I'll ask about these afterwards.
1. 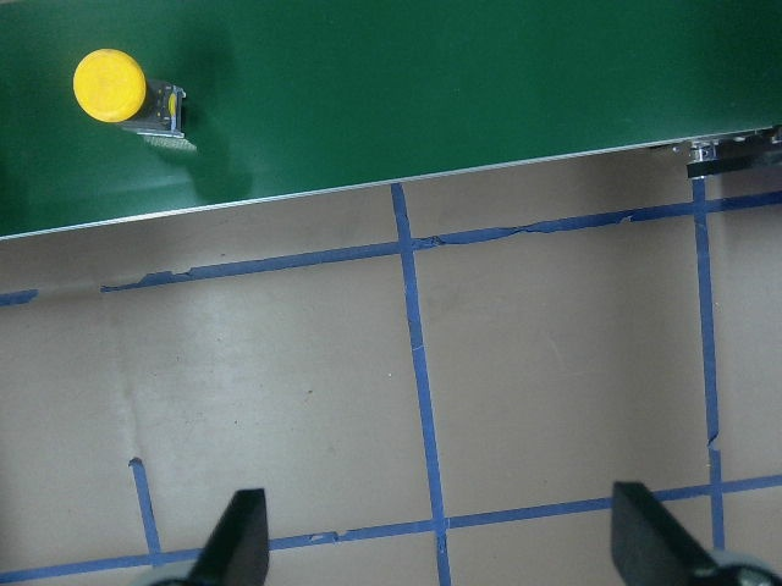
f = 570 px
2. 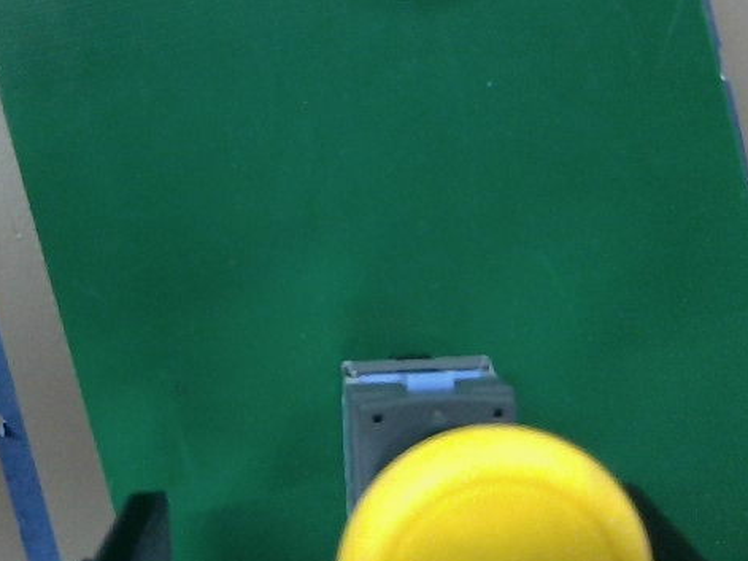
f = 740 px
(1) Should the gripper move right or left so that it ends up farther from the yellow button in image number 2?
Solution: left
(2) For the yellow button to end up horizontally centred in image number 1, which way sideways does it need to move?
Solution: right
